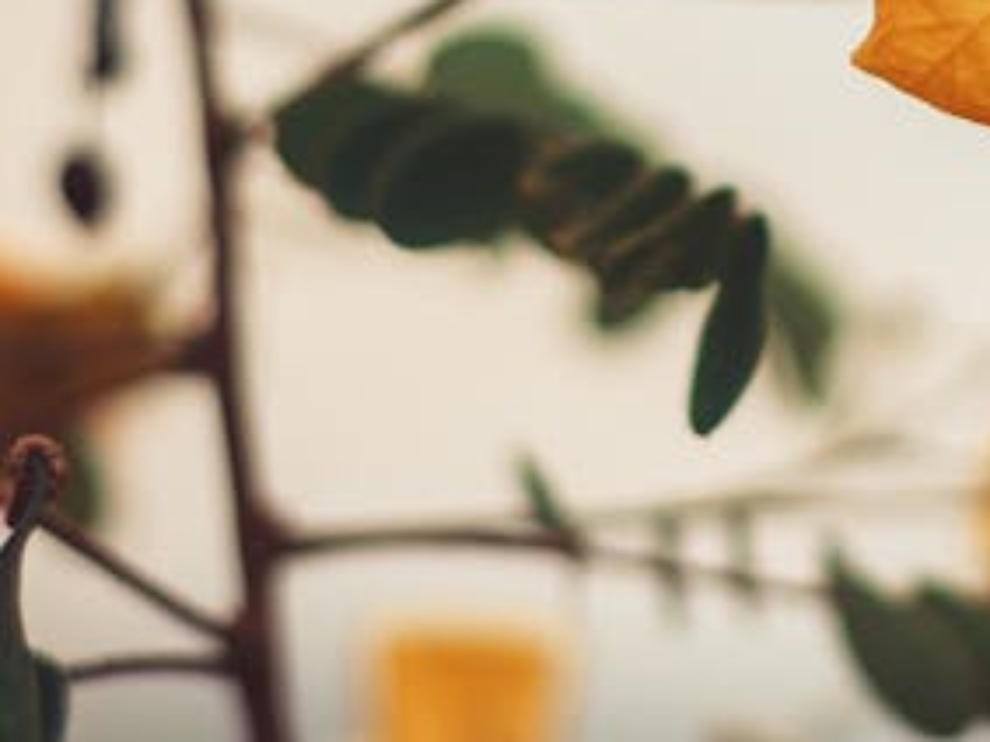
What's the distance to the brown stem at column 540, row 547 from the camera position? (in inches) 10.5 in
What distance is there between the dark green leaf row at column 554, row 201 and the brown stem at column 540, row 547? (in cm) 2.3 cm
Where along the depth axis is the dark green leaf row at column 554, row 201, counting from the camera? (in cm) 26.1 cm
